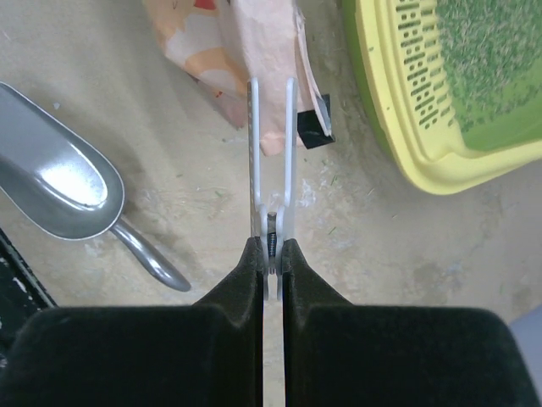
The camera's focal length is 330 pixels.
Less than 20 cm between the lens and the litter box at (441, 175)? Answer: no
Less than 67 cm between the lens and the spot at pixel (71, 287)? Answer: yes
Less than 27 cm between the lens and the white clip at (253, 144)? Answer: yes
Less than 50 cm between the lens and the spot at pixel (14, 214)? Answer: yes
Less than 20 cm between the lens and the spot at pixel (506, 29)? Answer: no
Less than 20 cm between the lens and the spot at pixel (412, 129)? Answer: no
